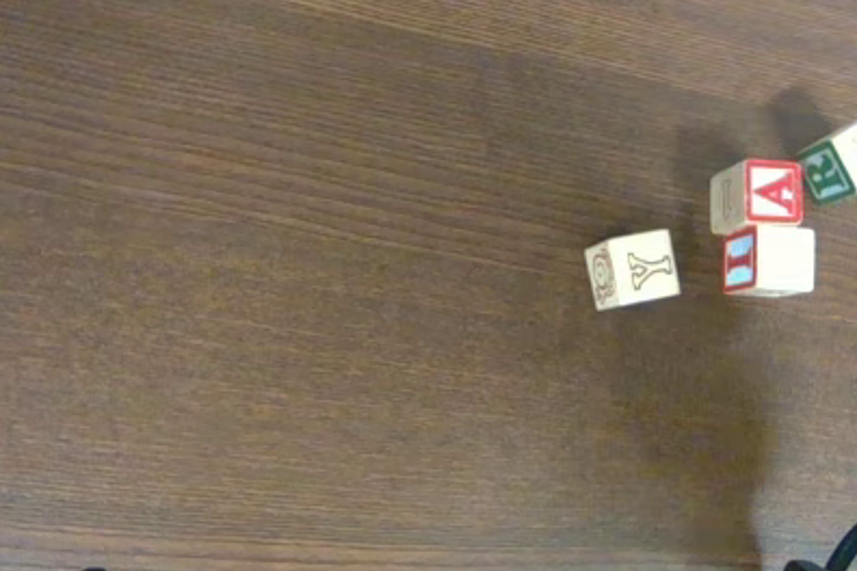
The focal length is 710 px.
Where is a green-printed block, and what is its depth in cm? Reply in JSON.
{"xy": [823, 169], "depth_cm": 34.8}
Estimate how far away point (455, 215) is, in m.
0.33
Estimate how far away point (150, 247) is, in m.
0.31
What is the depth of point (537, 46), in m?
0.34
